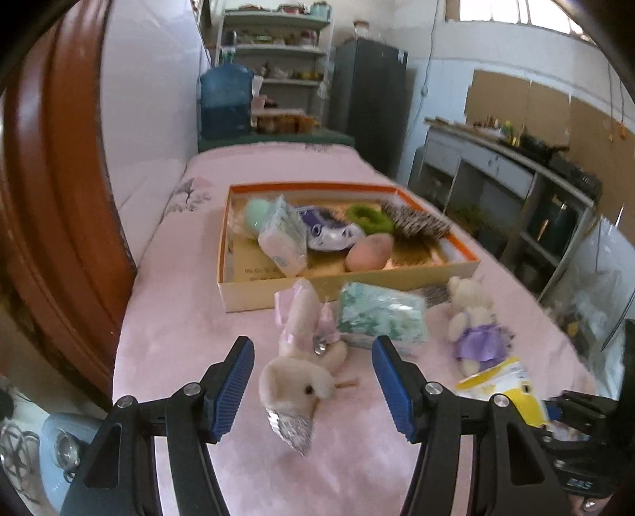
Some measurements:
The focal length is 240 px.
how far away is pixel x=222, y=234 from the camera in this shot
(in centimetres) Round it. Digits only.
24
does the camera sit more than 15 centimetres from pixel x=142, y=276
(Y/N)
Y
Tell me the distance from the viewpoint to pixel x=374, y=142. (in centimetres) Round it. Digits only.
212
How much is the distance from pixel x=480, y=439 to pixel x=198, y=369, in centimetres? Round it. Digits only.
18
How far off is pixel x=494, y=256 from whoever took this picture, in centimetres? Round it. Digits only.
108
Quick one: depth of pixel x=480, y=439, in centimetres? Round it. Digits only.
5
